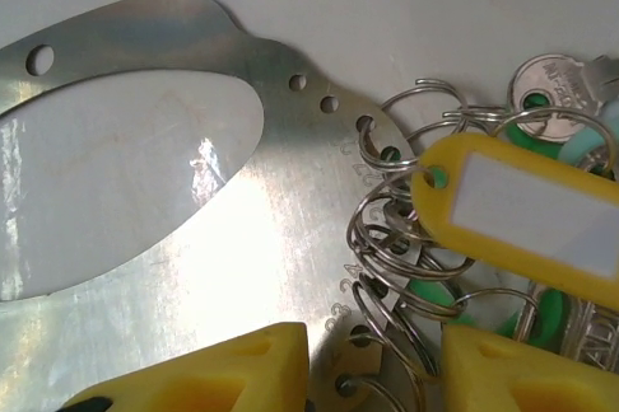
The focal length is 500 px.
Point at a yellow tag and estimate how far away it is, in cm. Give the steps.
Position in the image: (520, 211)
Opposite edges: (530, 278), (571, 167)
Apparent span = √((571 - 530)² + (278 - 167)²) = 118 px
Physical span ≈ 2.0 cm
Distance = focal length · physical span / apparent span = 500 · 2.0 / 118 = 8.5 cm
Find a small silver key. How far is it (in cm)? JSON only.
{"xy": [554, 79], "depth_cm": 10.2}
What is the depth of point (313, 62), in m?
0.116
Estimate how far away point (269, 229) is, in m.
0.111
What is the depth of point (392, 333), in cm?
10.0
